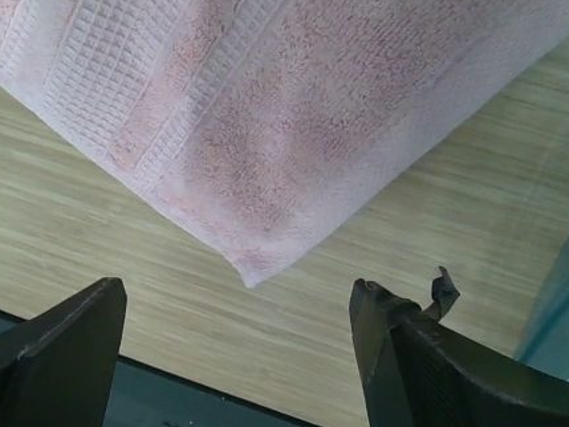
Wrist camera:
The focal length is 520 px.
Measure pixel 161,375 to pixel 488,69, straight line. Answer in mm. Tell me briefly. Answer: approx 225mm
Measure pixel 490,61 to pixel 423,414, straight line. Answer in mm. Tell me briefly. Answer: approx 99mm
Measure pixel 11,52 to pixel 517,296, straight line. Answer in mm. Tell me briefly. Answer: approx 202mm
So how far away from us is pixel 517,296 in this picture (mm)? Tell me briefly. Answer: 192mm from the camera.
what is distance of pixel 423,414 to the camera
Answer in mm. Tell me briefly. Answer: About 94mm from the camera.
